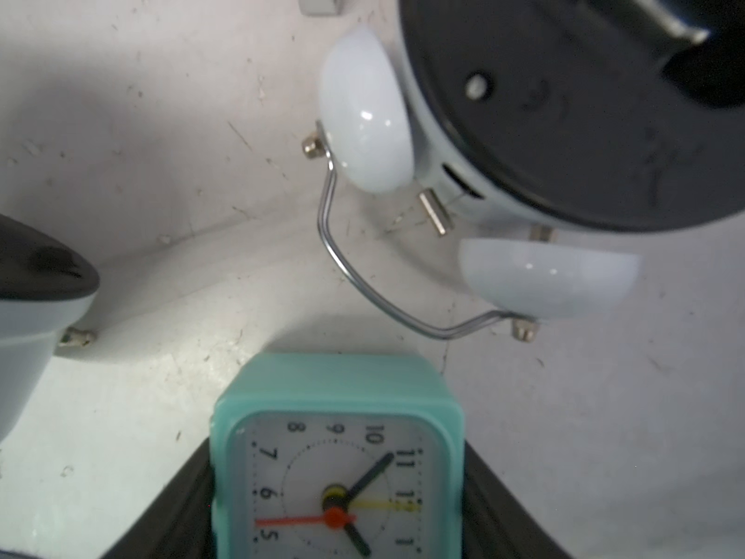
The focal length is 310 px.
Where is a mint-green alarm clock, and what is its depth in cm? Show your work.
Location: (339, 433)
Edge pixels: (210, 456), (463, 456)
Size in pixels = 463 - 210 = 253 px
Physical size ≈ 5.6 cm
Distance from the camera = focal length · physical size / size in pixels = 310 · 5.6 / 253 = 6.9 cm
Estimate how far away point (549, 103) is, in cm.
5.6
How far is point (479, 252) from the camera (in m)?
0.075
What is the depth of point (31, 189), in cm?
11.1
